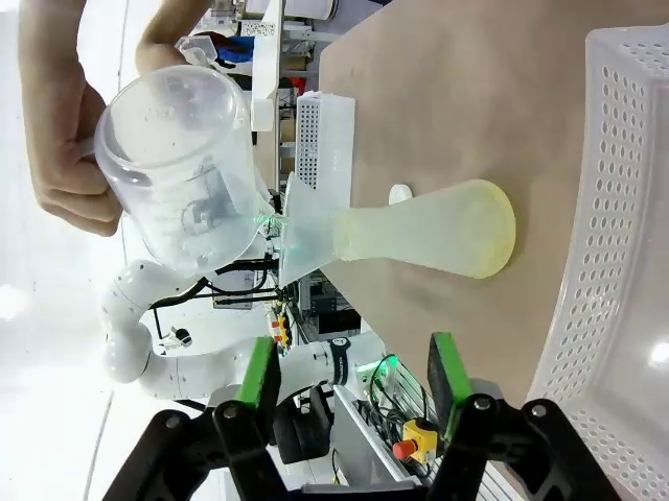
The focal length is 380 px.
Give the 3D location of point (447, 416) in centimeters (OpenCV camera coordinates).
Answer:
(3.3, 4.9, 10.4)

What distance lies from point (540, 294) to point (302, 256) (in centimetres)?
22.4

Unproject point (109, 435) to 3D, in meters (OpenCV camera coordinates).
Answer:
(-2.163, 1.702, 2.821)

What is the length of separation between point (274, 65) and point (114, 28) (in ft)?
11.234

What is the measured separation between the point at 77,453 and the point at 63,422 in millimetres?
474

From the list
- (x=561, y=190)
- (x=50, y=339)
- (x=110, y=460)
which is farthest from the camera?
(x=50, y=339)

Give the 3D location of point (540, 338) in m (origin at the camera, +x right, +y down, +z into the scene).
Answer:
(0.195, 0.079, 0.320)

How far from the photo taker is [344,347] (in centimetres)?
94.8

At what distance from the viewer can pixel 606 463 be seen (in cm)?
19.3

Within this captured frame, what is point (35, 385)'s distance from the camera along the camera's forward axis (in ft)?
10.013

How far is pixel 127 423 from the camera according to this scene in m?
2.999

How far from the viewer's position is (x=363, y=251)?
321 millimetres

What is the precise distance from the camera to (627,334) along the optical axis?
0.226 m

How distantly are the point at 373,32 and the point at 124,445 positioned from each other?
3.655 m

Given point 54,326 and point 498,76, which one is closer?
point 498,76

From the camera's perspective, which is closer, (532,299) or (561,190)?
(561,190)

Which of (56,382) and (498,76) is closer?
(498,76)

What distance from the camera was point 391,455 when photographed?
88.6 cm

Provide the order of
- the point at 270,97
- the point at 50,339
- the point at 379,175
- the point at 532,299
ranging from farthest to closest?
the point at 50,339, the point at 270,97, the point at 379,175, the point at 532,299

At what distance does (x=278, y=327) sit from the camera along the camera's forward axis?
218.0 centimetres

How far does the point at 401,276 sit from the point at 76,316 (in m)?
4.946

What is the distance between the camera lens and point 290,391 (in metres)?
0.879

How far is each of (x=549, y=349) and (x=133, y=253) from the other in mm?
4656
